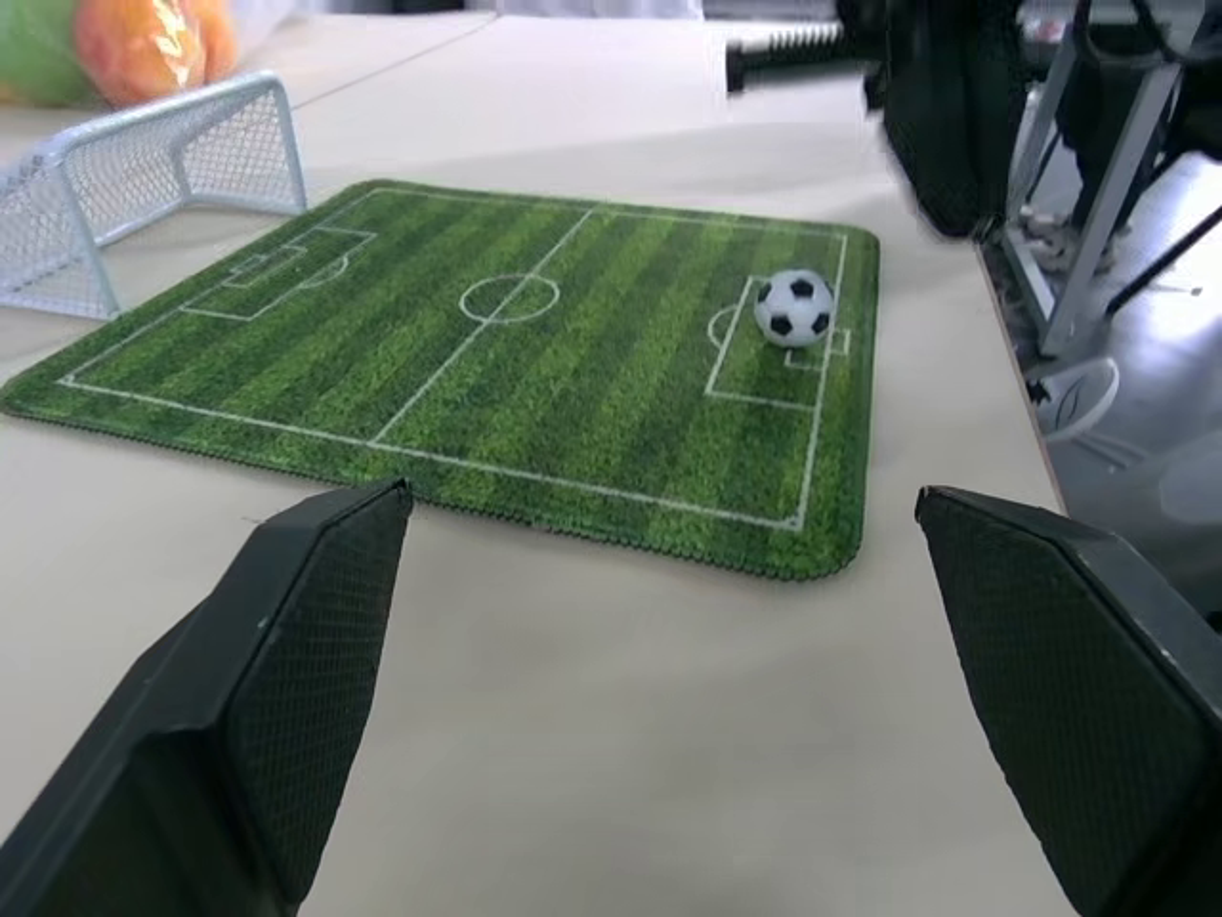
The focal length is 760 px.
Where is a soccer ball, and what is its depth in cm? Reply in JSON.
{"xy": [795, 304], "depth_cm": 21.0}
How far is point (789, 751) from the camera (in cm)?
12.1
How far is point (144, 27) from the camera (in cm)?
42.8
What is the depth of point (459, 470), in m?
0.175
